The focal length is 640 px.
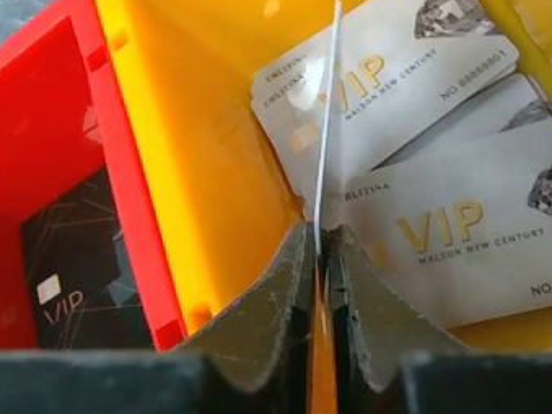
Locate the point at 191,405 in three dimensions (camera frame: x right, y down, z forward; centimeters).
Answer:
(-0.5, 1.1, 3.6)

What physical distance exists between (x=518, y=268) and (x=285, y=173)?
0.089 m

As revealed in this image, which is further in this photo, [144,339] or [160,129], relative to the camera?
[144,339]

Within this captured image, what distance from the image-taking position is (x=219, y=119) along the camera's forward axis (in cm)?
20.2

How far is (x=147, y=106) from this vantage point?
17.4cm

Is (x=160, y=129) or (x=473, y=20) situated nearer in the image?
(x=160, y=129)

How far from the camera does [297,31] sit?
9.27 inches

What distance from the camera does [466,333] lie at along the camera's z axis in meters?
0.186

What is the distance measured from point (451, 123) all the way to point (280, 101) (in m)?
0.065

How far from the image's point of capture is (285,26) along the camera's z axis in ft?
0.762

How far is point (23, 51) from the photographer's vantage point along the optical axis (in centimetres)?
21.4

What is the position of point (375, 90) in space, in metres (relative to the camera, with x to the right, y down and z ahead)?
(0.034, -0.040, 0.217)

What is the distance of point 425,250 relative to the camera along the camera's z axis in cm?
19.5

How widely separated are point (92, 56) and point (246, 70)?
66mm

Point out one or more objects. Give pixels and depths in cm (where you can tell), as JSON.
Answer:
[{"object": "yellow bin", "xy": [194, 82], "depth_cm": 20.0}, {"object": "black VIP card", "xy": [80, 269], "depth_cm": 26.2}, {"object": "thin white credit card", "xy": [328, 123]}]

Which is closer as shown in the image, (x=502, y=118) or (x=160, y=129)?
(x=160, y=129)

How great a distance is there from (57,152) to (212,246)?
12.7 cm

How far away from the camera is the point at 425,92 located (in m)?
0.208
